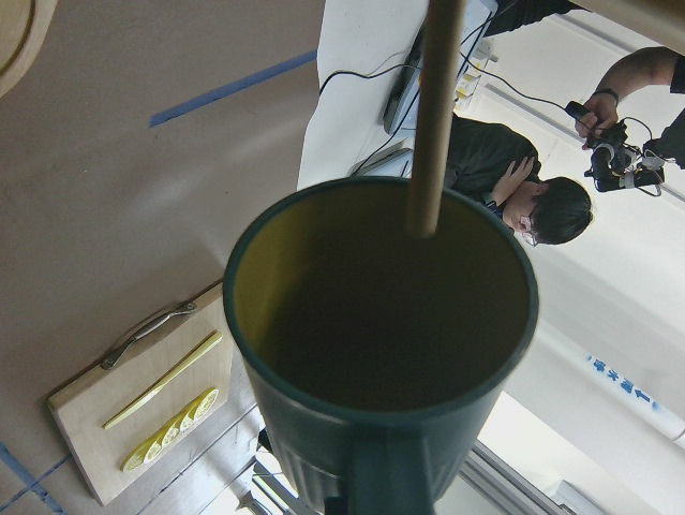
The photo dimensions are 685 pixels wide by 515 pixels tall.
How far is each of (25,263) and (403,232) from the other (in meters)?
0.332

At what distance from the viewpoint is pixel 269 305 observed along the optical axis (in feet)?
0.527

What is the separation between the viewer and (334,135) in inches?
33.36

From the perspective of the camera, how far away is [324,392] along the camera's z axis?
7.66 inches

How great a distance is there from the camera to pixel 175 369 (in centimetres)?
62.9

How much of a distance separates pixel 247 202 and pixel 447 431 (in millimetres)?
476

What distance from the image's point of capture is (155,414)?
66.9 cm

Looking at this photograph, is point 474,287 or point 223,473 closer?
point 474,287

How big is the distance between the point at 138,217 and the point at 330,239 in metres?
0.325

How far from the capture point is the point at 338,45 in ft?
2.292

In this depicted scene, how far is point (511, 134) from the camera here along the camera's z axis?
1622 millimetres

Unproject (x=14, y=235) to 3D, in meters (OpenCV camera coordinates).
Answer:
(-0.230, -0.015, 0.349)

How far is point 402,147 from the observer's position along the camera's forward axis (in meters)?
1.125

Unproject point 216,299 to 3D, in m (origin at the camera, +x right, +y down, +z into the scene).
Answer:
(-0.155, 0.052, 0.611)

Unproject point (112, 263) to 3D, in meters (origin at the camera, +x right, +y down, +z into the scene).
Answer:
(-0.206, 0.005, 0.445)

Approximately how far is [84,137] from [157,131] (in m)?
0.061

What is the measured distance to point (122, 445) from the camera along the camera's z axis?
0.646m

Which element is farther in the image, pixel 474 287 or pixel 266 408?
pixel 474 287

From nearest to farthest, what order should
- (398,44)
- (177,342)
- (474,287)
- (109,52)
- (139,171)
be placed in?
(474,287)
(109,52)
(139,171)
(177,342)
(398,44)

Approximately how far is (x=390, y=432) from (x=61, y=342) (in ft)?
1.456

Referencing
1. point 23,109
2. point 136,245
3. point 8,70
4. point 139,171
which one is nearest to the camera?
point 8,70

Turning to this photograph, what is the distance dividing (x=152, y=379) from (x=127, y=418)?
0.202 feet

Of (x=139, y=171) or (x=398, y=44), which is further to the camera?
(x=398, y=44)
